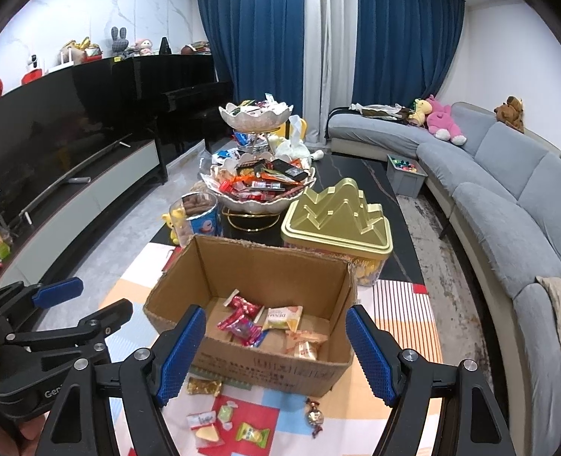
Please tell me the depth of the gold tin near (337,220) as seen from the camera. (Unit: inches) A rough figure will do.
Depth: 15in.
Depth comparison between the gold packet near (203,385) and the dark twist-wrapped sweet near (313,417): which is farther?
Looks like the gold packet.
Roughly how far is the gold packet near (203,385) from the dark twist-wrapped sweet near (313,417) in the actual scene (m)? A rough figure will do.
I get 0.16m.
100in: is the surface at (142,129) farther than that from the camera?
Nope
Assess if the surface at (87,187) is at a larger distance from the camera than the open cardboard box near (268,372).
Yep
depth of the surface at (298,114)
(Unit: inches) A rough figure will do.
The camera is 91in from the surface at (298,114).
